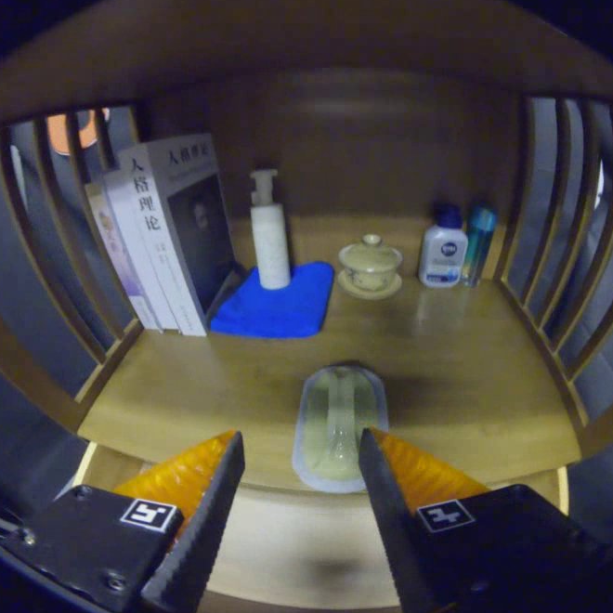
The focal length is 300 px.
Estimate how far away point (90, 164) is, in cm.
23.0
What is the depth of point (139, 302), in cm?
34.8
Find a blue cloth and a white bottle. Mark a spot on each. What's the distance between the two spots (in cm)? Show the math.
Blue cloth: at (265, 314), depth ≈ 36.6 cm
White bottle: at (446, 241), depth ≈ 36.2 cm
Gap across the image ≈ 26.4 cm
Depth gap = 36.6 - 36.2 = 0.4 cm
Total distance = √(gap across the image² + depth gap²) = √(26.4² + 0.4²) = 26.4 cm
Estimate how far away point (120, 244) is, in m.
0.285
